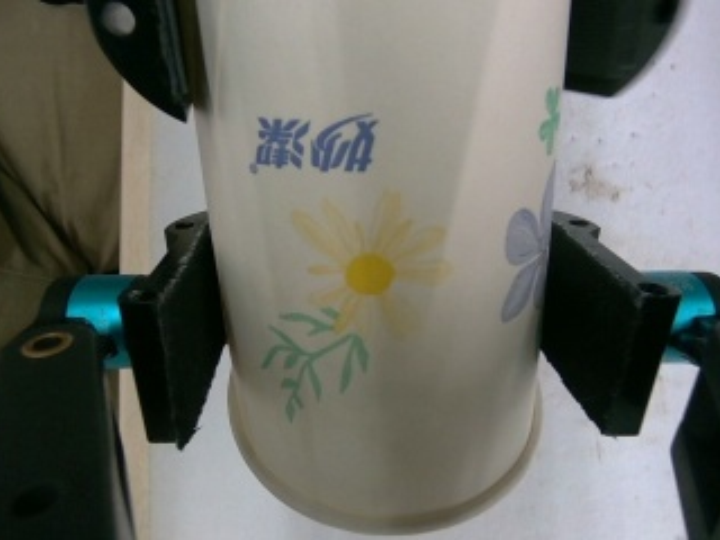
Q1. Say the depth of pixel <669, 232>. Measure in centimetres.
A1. 20

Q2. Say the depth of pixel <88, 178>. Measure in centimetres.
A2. 29

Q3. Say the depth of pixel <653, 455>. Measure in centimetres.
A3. 19

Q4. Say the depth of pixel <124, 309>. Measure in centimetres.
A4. 6

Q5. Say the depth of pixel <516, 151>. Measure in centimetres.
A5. 6

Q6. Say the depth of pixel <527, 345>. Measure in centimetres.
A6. 7

